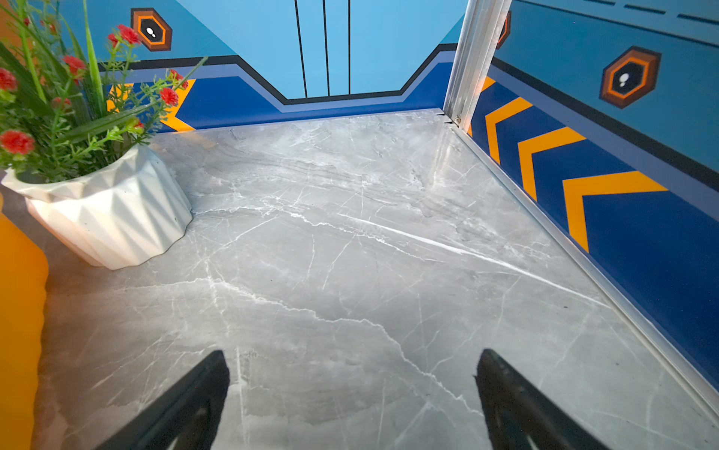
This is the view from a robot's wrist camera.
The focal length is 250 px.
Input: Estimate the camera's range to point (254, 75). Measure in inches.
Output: 15.2
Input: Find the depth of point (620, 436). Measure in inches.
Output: 5.6
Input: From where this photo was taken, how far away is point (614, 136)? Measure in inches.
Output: 9.8
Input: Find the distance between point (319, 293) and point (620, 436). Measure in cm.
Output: 19.7
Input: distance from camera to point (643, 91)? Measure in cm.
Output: 22.3
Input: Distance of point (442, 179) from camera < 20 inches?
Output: Yes
